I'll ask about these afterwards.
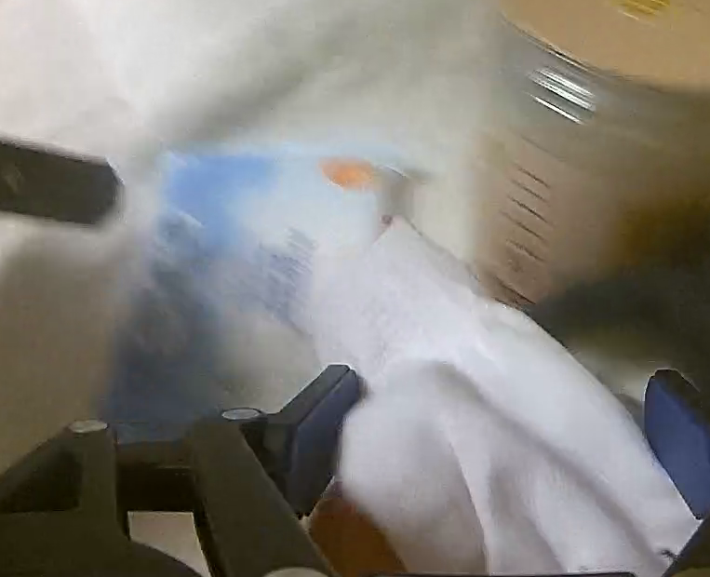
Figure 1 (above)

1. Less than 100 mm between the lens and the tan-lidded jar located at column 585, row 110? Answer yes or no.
no
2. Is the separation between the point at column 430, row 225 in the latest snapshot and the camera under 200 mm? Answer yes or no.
no
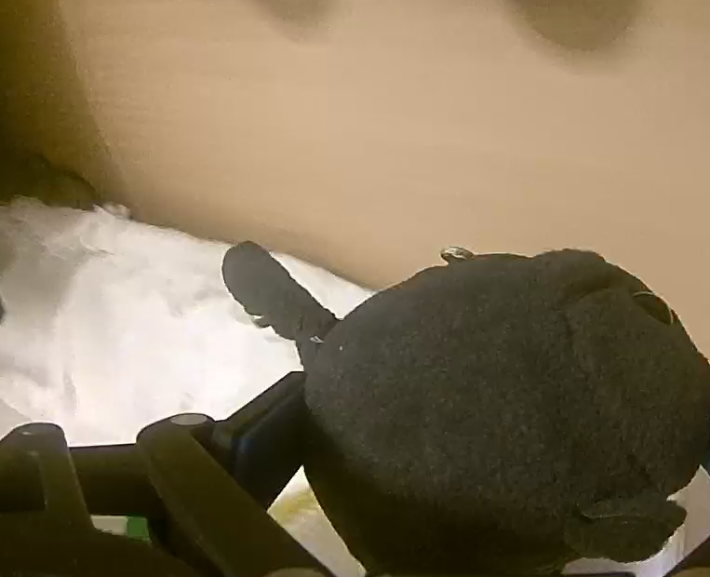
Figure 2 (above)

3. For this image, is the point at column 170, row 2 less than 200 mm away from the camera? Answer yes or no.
no
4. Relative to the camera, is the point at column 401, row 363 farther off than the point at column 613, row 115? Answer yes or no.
no
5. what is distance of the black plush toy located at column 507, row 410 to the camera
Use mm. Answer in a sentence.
The distance from the camera to the black plush toy located at column 507, row 410 is 104 mm.
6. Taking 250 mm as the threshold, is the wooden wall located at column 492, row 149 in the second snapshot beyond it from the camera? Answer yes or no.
yes
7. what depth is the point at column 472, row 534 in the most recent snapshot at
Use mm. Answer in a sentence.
The z-distance from the camera to the point at column 472, row 534 in the most recent snapshot is 103 mm.
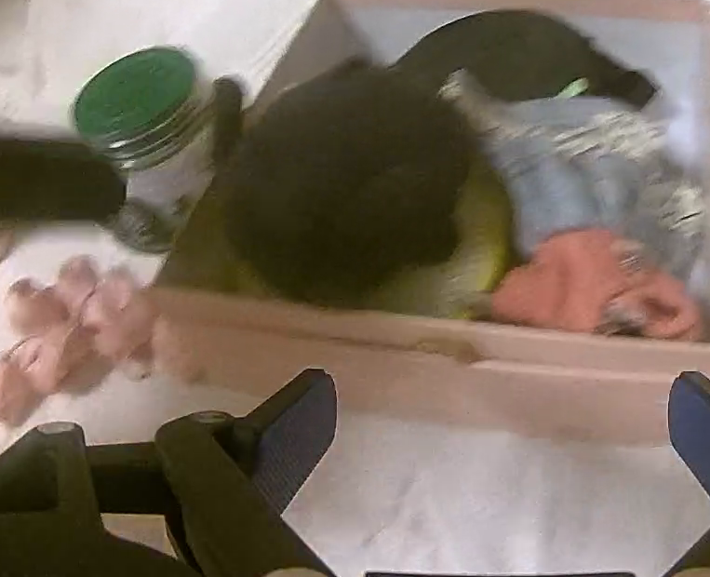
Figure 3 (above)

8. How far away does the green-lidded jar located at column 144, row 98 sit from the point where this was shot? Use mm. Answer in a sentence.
From where the picture was taken, the green-lidded jar located at column 144, row 98 is about 285 mm away.
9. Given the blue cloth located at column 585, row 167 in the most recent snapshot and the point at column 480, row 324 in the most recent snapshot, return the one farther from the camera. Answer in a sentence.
As for the blue cloth located at column 585, row 167 in the most recent snapshot and the point at column 480, row 324 in the most recent snapshot, the farther away is the blue cloth located at column 585, row 167 in the most recent snapshot.
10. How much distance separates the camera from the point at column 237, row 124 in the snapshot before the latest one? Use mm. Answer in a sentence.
The scene depth at the point at column 237, row 124 in the snapshot before the latest one is 439 mm.
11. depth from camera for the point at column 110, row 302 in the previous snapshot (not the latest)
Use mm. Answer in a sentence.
The point at column 110, row 302 in the previous snapshot (not the latest) appears at a camera distance of 521 mm.
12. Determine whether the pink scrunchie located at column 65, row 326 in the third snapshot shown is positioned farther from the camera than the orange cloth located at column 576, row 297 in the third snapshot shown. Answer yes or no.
yes
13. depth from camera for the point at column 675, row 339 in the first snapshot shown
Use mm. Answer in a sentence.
The range from the camera to the point at column 675, row 339 in the first snapshot shown is 173 mm.
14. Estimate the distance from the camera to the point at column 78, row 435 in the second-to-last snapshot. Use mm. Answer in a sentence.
The distance from the camera to the point at column 78, row 435 in the second-to-last snapshot is 513 mm.
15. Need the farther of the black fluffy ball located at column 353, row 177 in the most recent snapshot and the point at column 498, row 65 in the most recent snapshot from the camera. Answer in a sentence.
Of the black fluffy ball located at column 353, row 177 in the most recent snapshot and the point at column 498, row 65 in the most recent snapshot, the one farther from the camera is the point at column 498, row 65 in the most recent snapshot.
